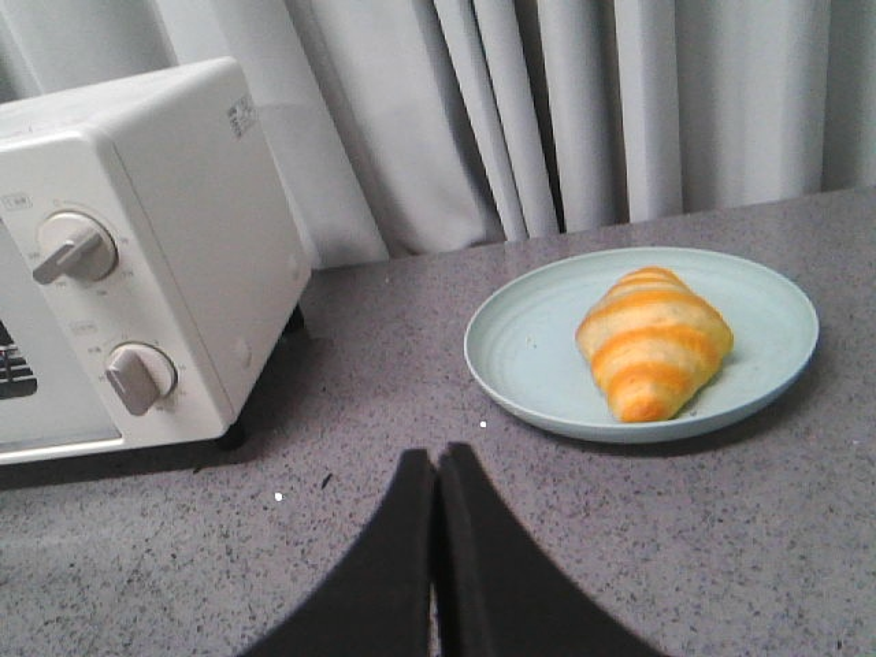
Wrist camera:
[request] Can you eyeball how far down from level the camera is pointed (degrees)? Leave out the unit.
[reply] 29
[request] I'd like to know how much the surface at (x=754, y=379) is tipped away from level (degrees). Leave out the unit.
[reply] 7
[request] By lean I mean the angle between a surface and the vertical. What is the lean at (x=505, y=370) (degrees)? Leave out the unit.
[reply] 72
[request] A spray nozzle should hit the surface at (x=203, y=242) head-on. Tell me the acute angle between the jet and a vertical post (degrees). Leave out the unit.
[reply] 90
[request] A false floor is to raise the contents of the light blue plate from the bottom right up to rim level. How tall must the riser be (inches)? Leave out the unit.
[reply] 1
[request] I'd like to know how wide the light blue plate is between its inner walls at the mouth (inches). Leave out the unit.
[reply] 8
